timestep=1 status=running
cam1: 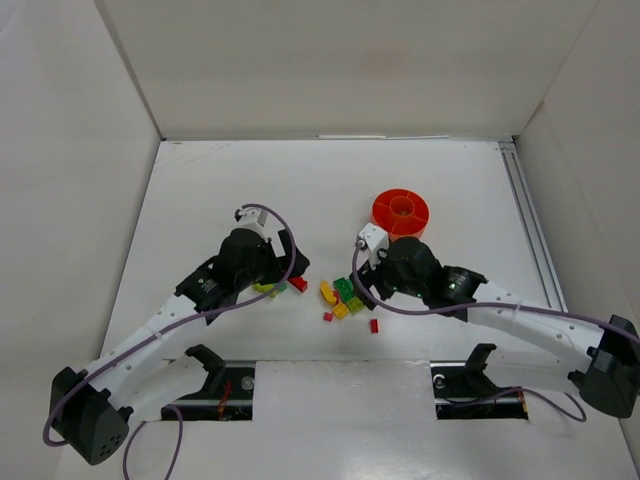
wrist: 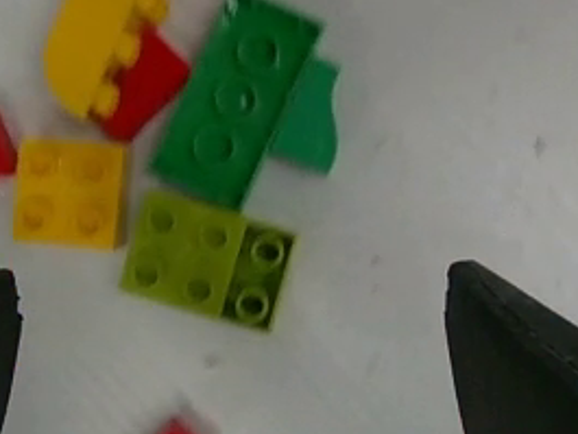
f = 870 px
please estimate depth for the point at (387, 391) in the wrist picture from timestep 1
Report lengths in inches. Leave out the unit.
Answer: 10.8
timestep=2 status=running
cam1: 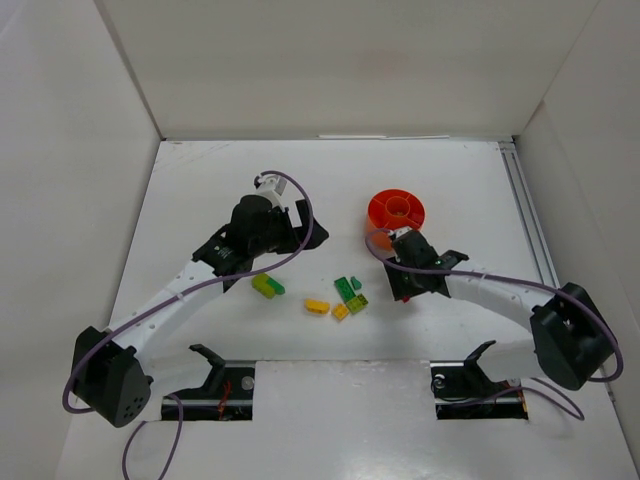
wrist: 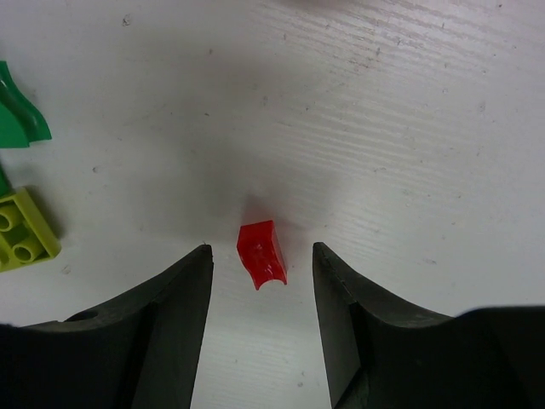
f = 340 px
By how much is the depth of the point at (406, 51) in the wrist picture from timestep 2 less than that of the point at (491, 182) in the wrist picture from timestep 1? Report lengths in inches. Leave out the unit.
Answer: 5.6
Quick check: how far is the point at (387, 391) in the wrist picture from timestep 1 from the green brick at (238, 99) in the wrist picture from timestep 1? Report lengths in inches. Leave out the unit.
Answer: 4.0
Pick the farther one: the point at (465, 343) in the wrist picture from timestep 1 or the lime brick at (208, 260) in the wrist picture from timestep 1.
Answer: lime brick at (208, 260) in the wrist picture from timestep 1
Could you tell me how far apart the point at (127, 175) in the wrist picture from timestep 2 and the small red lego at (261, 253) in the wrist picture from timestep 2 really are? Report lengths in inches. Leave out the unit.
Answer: 2.7
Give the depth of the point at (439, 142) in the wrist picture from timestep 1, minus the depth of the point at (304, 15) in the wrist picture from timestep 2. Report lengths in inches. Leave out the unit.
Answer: 5.8
